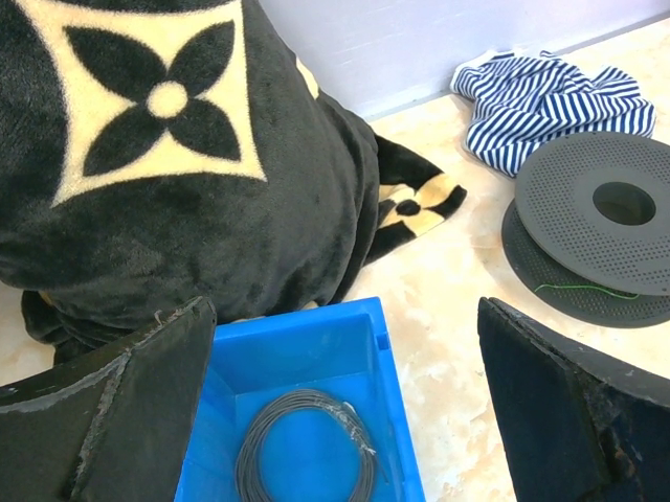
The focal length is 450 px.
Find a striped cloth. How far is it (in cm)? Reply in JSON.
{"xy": [541, 101], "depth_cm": 55.3}
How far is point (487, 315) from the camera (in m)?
0.14
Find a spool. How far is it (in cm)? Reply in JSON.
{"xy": [625, 229], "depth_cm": 40.6}
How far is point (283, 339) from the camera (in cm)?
34.1
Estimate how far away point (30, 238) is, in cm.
27.7
